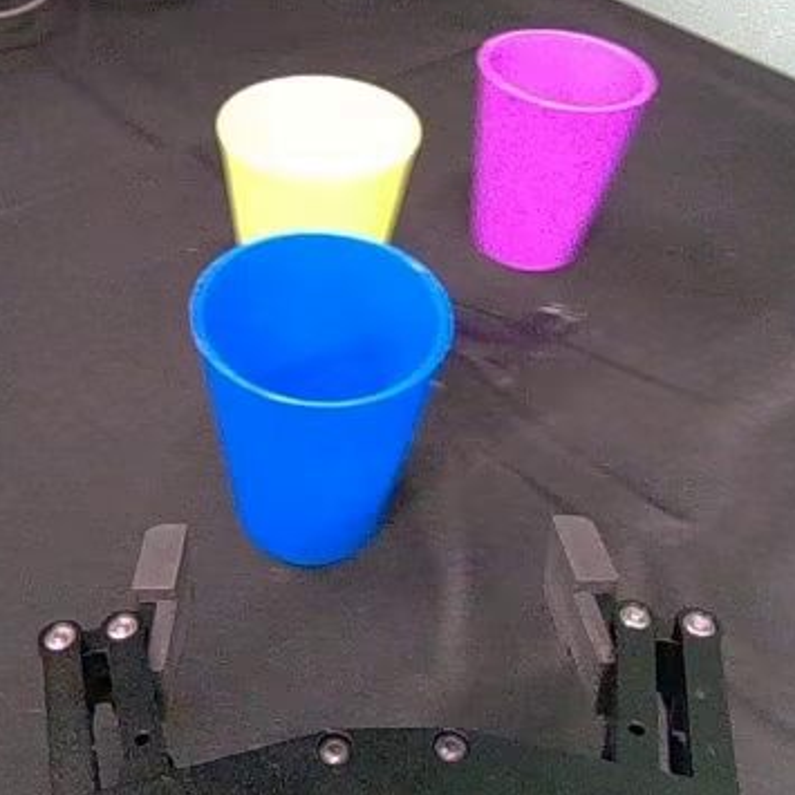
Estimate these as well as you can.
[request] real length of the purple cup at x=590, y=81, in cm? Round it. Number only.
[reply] 9
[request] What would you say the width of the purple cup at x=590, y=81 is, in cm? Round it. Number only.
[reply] 5
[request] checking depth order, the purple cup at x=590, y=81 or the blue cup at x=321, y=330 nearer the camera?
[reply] blue cup
